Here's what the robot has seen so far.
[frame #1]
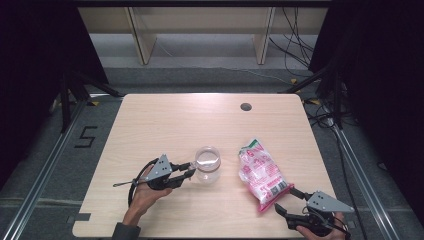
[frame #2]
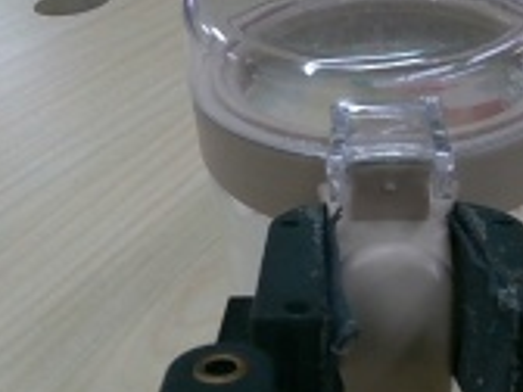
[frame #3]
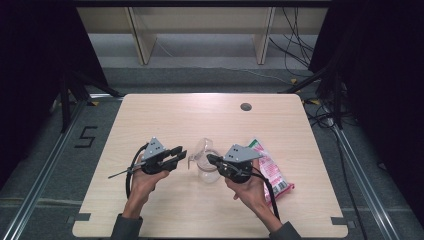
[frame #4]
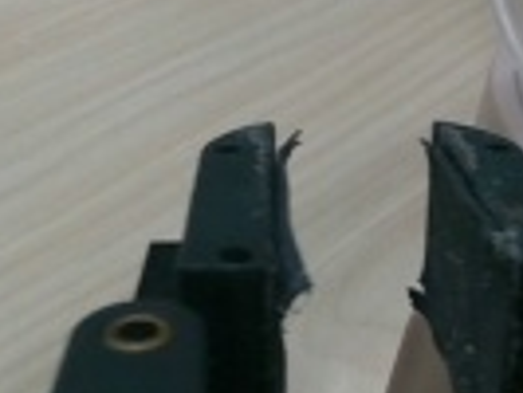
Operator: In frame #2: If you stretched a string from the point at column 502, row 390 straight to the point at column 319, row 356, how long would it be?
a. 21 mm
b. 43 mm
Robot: a
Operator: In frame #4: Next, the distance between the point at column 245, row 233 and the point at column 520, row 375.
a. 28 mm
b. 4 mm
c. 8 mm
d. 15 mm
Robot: a
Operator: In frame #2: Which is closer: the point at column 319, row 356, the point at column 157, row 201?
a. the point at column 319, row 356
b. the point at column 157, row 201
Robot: a
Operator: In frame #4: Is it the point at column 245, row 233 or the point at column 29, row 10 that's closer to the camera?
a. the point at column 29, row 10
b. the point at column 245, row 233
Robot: b
